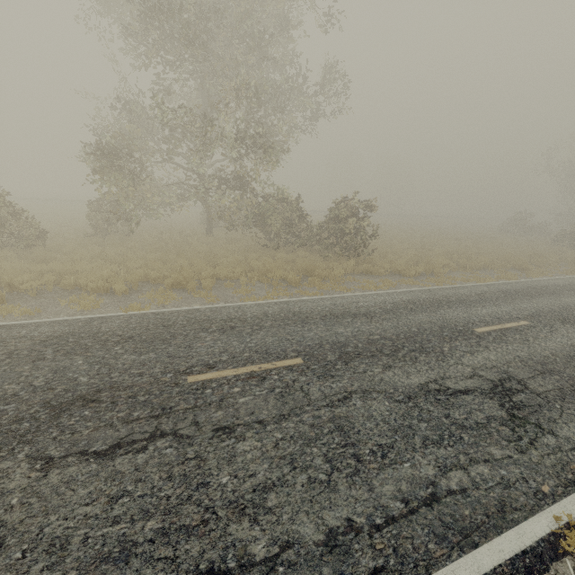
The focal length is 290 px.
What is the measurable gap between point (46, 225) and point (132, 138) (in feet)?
37.6

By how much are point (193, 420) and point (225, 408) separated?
0.50 m

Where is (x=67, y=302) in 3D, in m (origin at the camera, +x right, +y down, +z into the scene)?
(-6.59, 0.44, 8.62)

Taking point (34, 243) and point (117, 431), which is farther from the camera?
point (34, 243)

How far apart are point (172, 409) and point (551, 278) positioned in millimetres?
18646

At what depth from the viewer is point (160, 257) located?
520 inches

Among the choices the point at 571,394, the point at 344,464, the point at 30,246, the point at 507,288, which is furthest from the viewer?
the point at 30,246

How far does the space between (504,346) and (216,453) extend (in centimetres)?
711

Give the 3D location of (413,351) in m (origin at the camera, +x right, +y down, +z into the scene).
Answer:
(2.86, 1.46, 6.52)

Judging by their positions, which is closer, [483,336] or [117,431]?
[117,431]

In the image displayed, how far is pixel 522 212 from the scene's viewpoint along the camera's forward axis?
112 ft

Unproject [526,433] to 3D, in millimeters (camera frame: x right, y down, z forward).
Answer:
(3714, 2273, 4477)

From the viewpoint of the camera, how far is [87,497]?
3.14 m

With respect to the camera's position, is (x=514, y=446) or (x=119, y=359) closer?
(x=514, y=446)

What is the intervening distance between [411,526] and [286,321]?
5.09 metres

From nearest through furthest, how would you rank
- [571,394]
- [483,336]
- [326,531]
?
[326,531], [571,394], [483,336]

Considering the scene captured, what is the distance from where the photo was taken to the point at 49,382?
482 centimetres

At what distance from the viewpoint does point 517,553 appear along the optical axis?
9.78ft

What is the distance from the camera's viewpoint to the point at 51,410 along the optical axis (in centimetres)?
424

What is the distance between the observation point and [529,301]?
10539 millimetres
